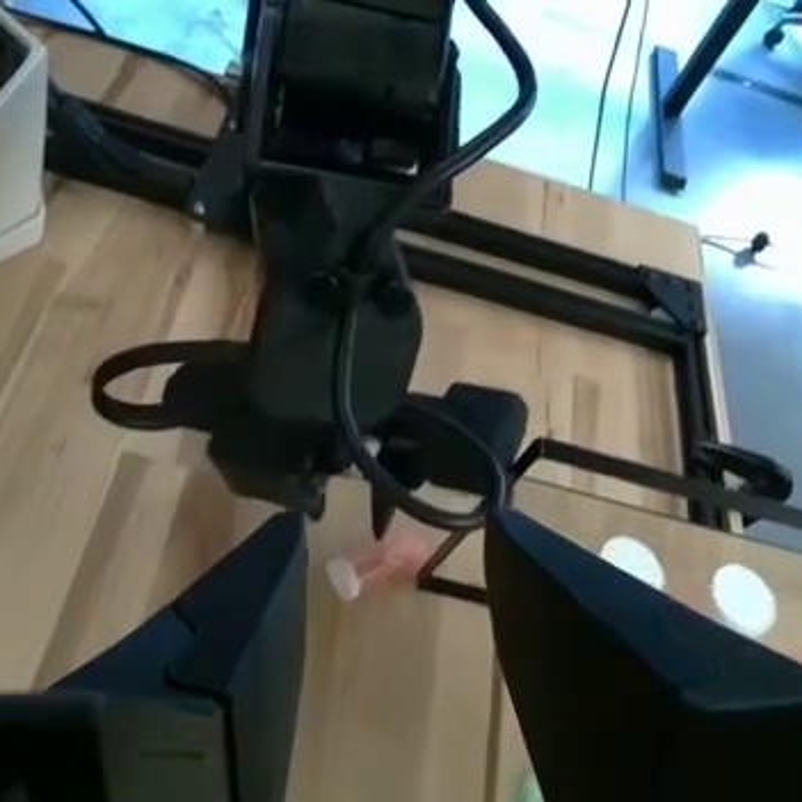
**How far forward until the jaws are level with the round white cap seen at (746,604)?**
Roughly 13.9 cm.

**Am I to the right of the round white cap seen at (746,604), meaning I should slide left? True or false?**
False.

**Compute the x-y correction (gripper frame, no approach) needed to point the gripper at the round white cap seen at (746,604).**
14.4 cm right / 11.0 cm down.

